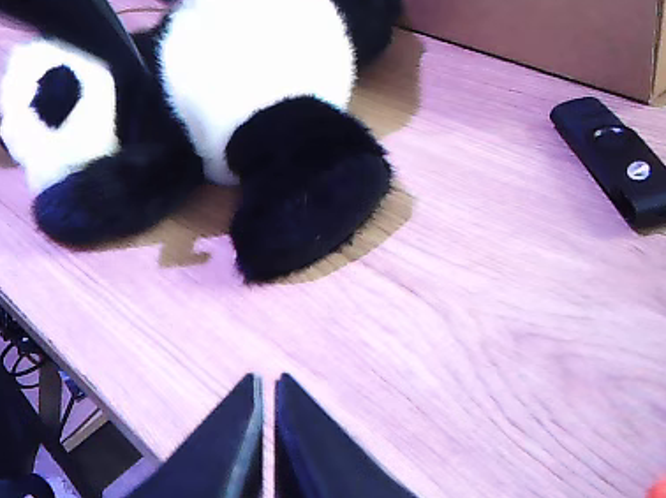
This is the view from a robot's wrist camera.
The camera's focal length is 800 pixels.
Between the surface at (451, 447) and the surface at (429, 252), the greater distance from the camera belongs to the surface at (429, 252).
Between the surface at (494, 322) and the surface at (573, 495), the one lying at greater depth is the surface at (494, 322).
In the comparison between the surface at (577, 398) and the surface at (460, 183), the closer to the camera is the surface at (577, 398).
The picture puts the surface at (337, 146) at a depth of 11.4 inches.
